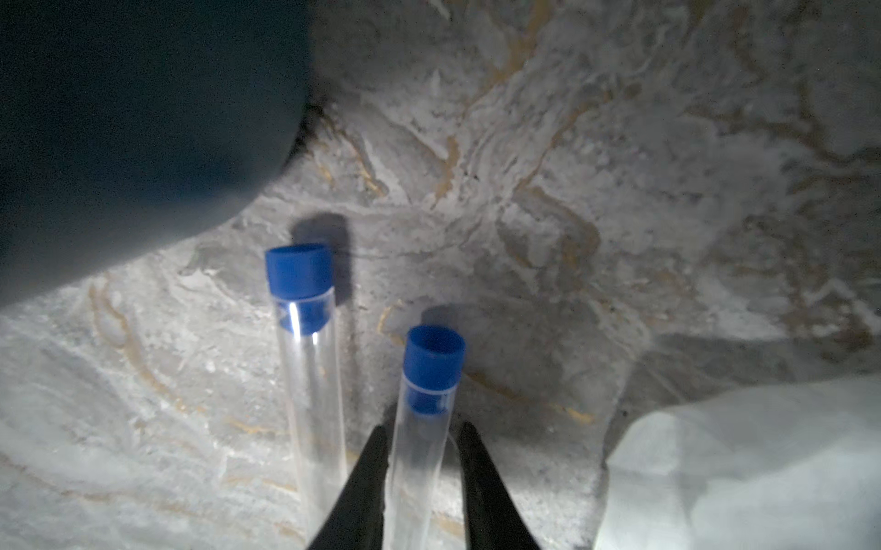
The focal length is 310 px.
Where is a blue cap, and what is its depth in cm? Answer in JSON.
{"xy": [301, 264], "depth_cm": 7.4}
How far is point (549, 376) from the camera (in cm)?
8.9
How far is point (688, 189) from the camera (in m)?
0.074
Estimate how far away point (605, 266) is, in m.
0.080
